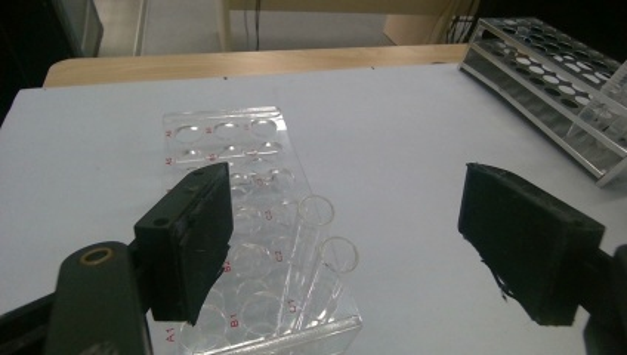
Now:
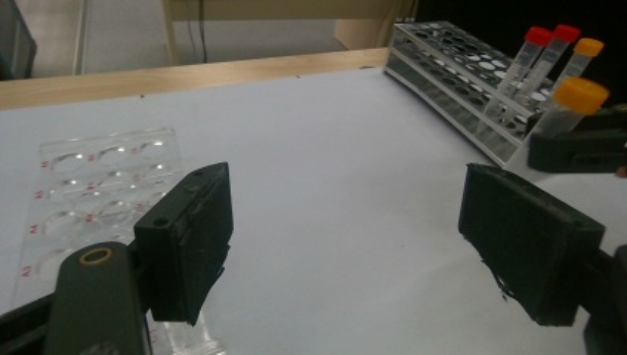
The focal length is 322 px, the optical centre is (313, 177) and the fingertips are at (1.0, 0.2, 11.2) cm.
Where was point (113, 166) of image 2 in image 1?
[228, 140]
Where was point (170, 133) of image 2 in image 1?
[276, 113]
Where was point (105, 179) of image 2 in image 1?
[223, 152]
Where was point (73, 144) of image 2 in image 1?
[189, 116]
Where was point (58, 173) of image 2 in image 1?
[181, 143]
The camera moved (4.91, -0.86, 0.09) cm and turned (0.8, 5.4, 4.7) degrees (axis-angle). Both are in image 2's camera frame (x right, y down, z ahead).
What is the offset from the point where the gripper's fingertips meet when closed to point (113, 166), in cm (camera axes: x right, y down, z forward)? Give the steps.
Match in image 1: (228, 140)
Lens distortion: small
Without the rotation = (228, 140) rotated by (-0.8, -5.4, -4.7) degrees = (192, 152)
Disparity in x = 192 - 113 = 79 px
Pixels from centre = 192 - 313 = -121 px
Depth = (focal length * move right - pixels from centre * move ahead) / disparity = (322 * 4.91 - (-121) * 0.09) / 79 = (1581.02 - (-10.89)) / 79 = 1591.91 / 79 = 20.2 cm
Right of the camera = (x - centre x) * depth / focal length = (113 - 313) * 20.2 / 322 = -12.5 cm
Down from the camera = (y - centre y) * depth / focal length = (166 - 177) * 20.2 / 322 = -0.7 cm
From the fingertips = (right, down, depth) - fingertips = (-12.5, -0.7, 20.2) - (1.0, 0.2, 11.2) = (-13.5, -0.9, 9.0) cm
Between the fingers? no
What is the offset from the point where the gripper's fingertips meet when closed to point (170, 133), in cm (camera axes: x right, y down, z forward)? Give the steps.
Match in image 1: (276, 113)
Lens distortion: small
Without the rotation = (276, 113) rotated by (-0.8, -5.4, -4.7) degrees = (240, 121)
Disparity in x = 240 - 170 = 70 px
Pixels from centre = 240 - 313 = -73 px
Depth = (focal length * move right - pixels from centre * move ahead) / disparity = (322 * 4.91 - (-73) * 0.09) / 70 = (1581.02 - (-6.57)) / 70 = 1587.59 / 70 = 22.7 cm
Right of the camera = (x - centre x) * depth / focal length = (170 - 313) * 22.7 / 322 = -10.1 cm
Down from the camera = (y - centre y) * depth / focal length = (133 - 177) * 22.7 / 322 = -3.1 cm
From the fingertips = (right, down, depth) - fingertips = (-10.1, -3.1, 22.7) - (1.0, 0.2, 11.2) = (-11.1, -3.3, 11.5) cm
Between the fingers? no
